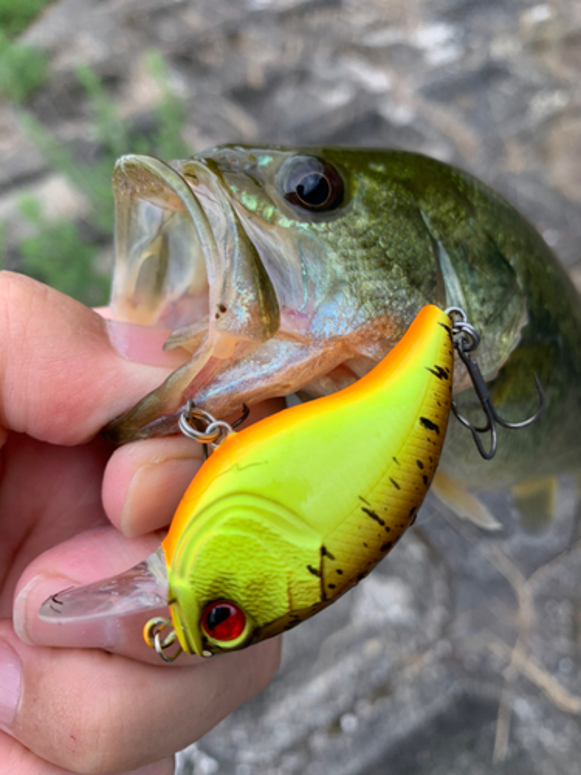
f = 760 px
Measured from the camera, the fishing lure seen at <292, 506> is 10.9 cm away.
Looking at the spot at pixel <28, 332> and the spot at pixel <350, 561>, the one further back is the spot at pixel <28, 332>.
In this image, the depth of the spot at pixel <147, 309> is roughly 15.4 cm.
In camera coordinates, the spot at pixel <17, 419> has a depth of 14.5 cm.
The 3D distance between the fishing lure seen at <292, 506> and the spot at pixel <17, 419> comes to 6.4 cm.
